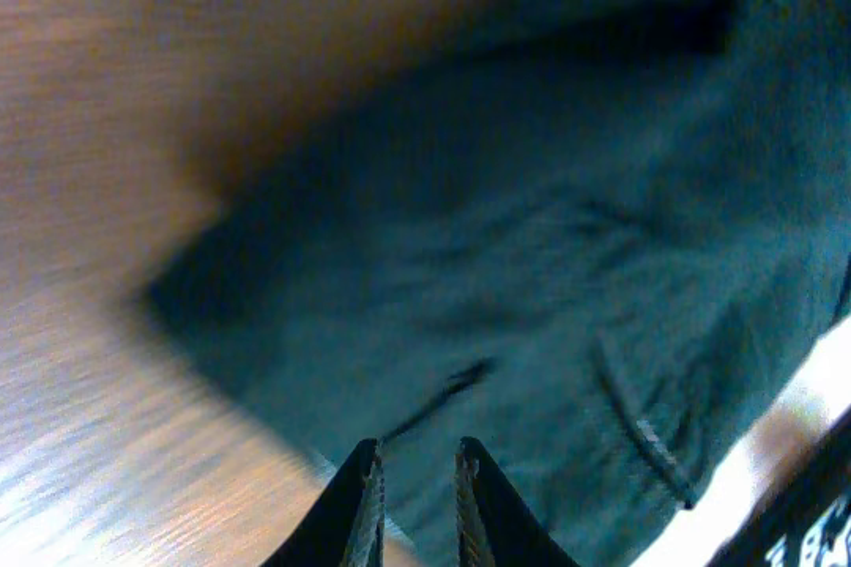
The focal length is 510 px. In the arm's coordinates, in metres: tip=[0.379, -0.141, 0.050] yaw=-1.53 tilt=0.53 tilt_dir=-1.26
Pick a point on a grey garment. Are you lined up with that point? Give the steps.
Grey garment: at (659, 207)
Spot straight below the gripper: (317, 344)
Error right in the picture ≈ 0.136 m
Error up in the picture ≈ 0.029 m
Picture right, in the arm's axes = (cos(yaw), sin(yaw)) = (cos(-1.53), sin(-1.53)) = (0.041, -0.999)
Picture up, in the arm's axes = (-sin(yaw), cos(yaw)) = (0.999, 0.041)
Move = error right × picture right + error up × picture up = 0.136 × (0.041, -0.999) + 0.029 × (0.999, 0.041) = (0.035, -0.135) m
Target = tip + move = (0.379, -0.141) + (0.035, -0.135) = (0.414, -0.276) m
Distance to move = √(0.035² + (-0.135)²) = 0.139 m
Lined up (within 0.02 m)? 0.139 ≥ 0.02, so no
